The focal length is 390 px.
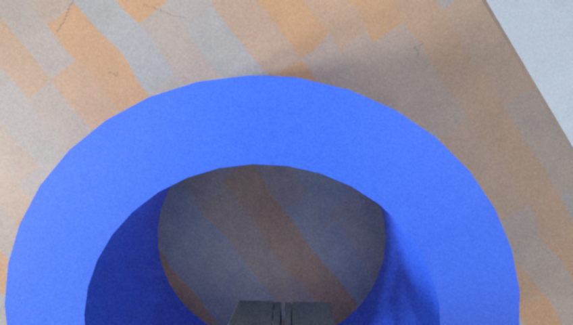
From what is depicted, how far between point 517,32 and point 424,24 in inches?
35.49

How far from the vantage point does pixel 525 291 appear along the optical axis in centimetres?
13.4

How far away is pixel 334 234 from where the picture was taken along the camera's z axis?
0.130 meters

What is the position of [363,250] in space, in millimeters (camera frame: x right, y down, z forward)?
(26, 29, 131)

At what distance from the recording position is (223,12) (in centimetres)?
11.5

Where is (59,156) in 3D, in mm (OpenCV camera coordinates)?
(-72, -2, 125)

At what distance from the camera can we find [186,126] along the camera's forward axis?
7.4 centimetres

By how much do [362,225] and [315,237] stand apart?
16mm

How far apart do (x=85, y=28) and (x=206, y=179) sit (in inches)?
2.26

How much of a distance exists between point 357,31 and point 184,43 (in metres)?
0.052

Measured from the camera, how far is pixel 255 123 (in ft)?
0.244

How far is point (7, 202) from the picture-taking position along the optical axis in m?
0.128

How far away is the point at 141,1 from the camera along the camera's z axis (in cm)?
11.5

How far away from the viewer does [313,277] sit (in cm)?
13.4

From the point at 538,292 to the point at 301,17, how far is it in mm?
121

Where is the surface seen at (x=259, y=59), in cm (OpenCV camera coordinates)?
(-0.8, -3.1, 11.8)

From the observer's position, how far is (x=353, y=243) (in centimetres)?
13.1
